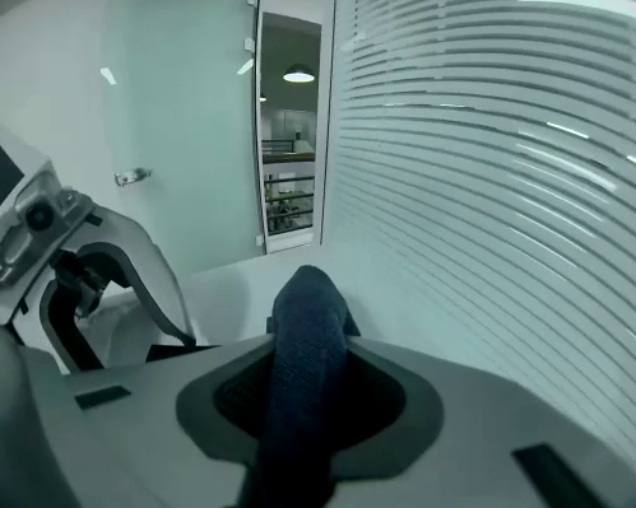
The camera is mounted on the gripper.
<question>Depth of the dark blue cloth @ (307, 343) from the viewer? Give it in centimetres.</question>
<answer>About 8.1 centimetres</answer>
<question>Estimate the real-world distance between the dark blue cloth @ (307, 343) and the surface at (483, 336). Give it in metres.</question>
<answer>About 0.355 metres</answer>
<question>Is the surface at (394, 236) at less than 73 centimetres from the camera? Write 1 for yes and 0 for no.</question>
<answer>1</answer>
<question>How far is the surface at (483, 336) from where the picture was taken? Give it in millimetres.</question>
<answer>About 259 millimetres</answer>
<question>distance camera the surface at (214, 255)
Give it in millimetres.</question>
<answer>About 1383 millimetres</answer>
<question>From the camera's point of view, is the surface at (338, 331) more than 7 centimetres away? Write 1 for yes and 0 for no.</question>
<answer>1</answer>
